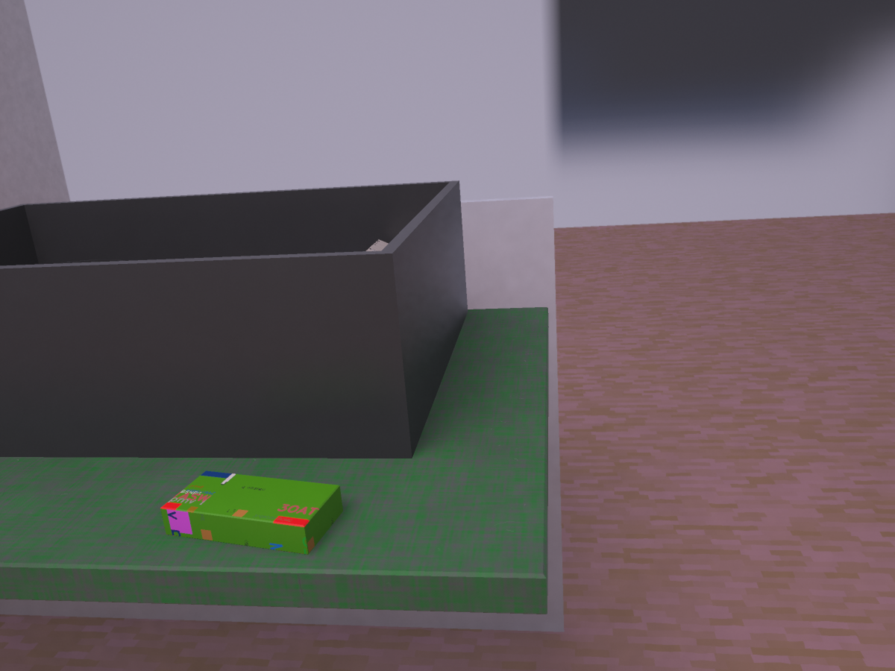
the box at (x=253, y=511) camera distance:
51 cm.
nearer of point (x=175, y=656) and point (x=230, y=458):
Point (x=230, y=458).
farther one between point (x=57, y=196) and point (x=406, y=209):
Point (x=57, y=196).
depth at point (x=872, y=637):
136 cm.
